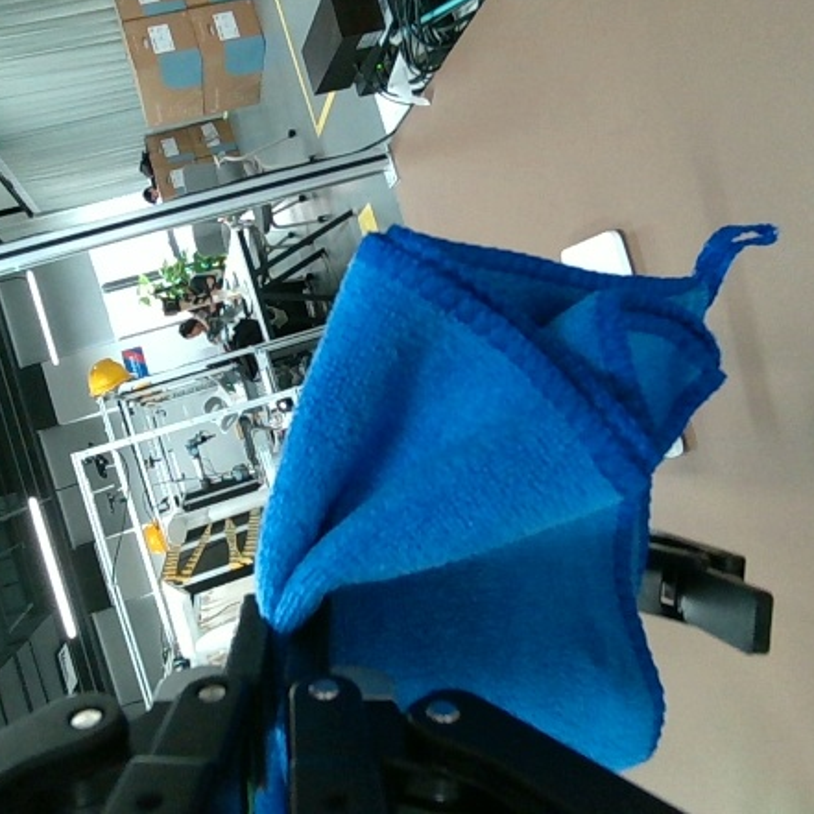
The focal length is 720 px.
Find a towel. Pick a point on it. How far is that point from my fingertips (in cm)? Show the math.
Where the fingertips would meet: pixel (285, 633), depth ≈ 16.4 cm
Towel: pixel (478, 519), depth ≈ 15.0 cm
Ahead = object depth - fingertip depth = 15.0 - 16.4 = -1.4 cm
Right of the fingertips ≈ 4.2 cm
Down from the fingertips ≈ -2.9 cm
Straight-line distance = sqrt(ahead^2 + right^2 + down^2) = sqrt((-1.4)^2 + 4.2^2 + (-2.9)^2) = 5.3 cm
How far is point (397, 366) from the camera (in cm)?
15.0
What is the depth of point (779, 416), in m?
0.59
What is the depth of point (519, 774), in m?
0.09
